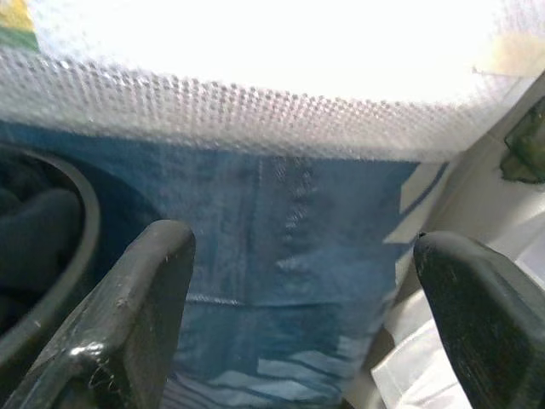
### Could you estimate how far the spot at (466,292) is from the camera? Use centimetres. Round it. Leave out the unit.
8

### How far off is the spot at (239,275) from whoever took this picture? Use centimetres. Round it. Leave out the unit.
41

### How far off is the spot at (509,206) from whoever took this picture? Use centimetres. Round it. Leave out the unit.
47

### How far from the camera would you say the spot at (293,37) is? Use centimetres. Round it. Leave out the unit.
24

